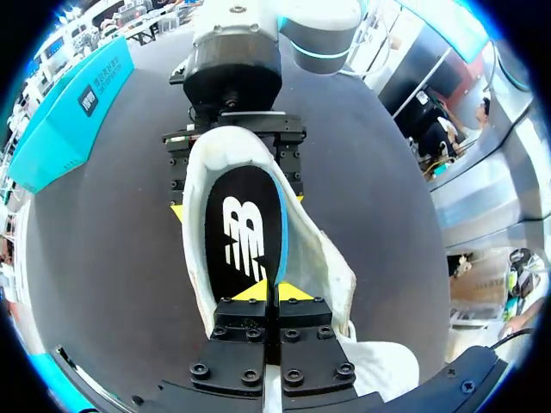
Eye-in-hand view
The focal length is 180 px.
The spot at column 422, row 265 and the white logo at column 241, row 242 differ in depth, and the closer of them is the white logo at column 241, row 242.
Measured from the camera, the spot at column 337, row 195 is 9.1 inches away.
The spot at column 412, row 101 and the spot at column 396, row 183 differ in depth, and the closer of them is the spot at column 396, row 183.
Of the spot at column 259, row 120 and the spot at column 382, row 218, the more remote from the camera is the spot at column 382, row 218.
